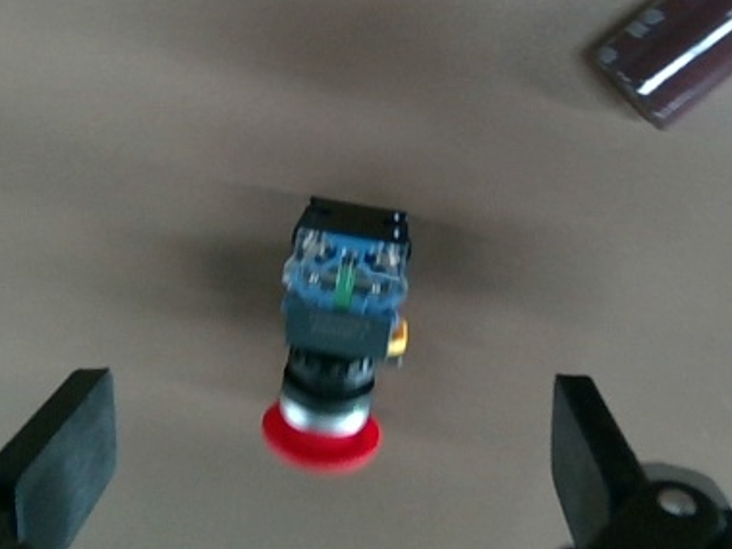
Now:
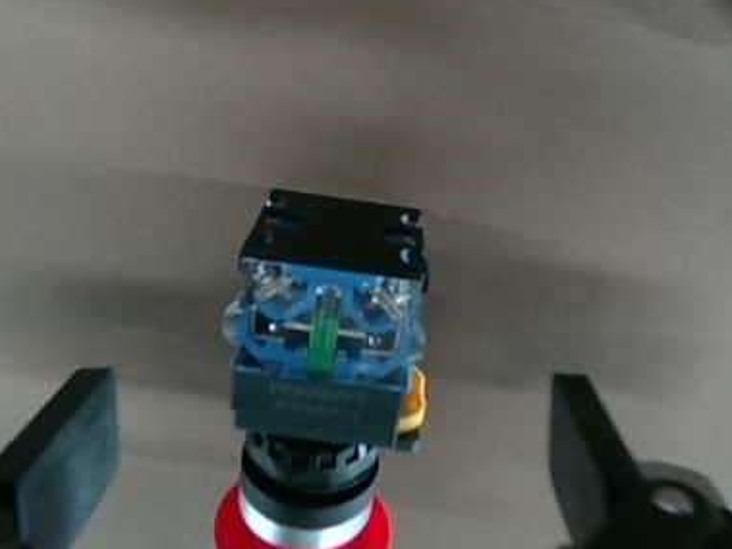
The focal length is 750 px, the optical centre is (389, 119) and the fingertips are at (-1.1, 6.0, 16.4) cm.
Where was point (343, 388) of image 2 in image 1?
[355, 318]
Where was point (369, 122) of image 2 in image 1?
[373, 151]
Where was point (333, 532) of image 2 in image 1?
[345, 419]
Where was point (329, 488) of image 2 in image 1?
[343, 388]
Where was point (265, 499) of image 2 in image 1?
[301, 395]
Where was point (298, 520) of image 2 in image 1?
[323, 409]
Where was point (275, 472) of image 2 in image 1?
[308, 378]
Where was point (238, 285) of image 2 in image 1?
[292, 247]
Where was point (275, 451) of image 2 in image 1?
[309, 363]
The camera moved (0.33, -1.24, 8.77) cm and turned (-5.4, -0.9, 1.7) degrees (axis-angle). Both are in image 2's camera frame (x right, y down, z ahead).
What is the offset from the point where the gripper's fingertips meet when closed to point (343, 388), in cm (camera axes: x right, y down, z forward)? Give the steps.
In image 1: (355, 318)
Lens distortion: small
Corrected for the turn = (355, 318) rotated by (5.4, 0.9, -1.7) degrees = (372, 245)
Parallax in y = 245 - 388 = -143 px
Pixels from centre = 245 - 119 = 126 px
Depth = (focal length * move down - pixels from centre * move ahead) / parallax = (750 * (-1.24) - 126 * 8.77) / (-143) = (-930 - 1105.02) / (-143) = -2035.02 / (-143) = 14.2 cm
Right of the camera = (x - centre x) * depth / focal length = (343 - 389) * 14.2 / 750 = -0.9 cm
Down from the camera = (y - centre y) * depth / focal length = (388 - 119) * 14.2 / 750 = 5.1 cm
Offset = (right, down, depth) - fingertips = (-0.9, 5.1, 14.2) - (-1.1, 6.0, 16.4) = (0.2, -0.9, -2.2) cm
Between the fingers? maybe
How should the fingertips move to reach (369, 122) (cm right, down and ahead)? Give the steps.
In image 1: (373, 151)
Lens distortion: small
Corrected for the turn = (373, 151) rotated by (5.4, 0.9, -1.7) degrees = (385, 81)
Parallax in y = 81 - 122 = -41 px
Pixels from centre = 81 - 119 = -38 px
Depth = (focal length * move down - pixels from centre * move ahead) / parallax = (750 * (-1.24) - (-38) * 8.77) / (-41) = (-930 - (-333.26)) / (-41) = -596.74 / (-41) = 14.6 cm
Right of the camera = (x - centre x) * depth / focal length = (369 - 389) * 14.6 / 750 = -0.4 cm
Down from the camera = (y - centre y) * depth / focal length = (122 - 119) * 14.6 / 750 = 0.1 cm
Offset = (right, down, depth) - fingertips = (-0.4, 0.1, 14.6) - (-1.1, 6.0, 16.4) = (0.7, -5.9, -1.8) cm
Between the fingers? no
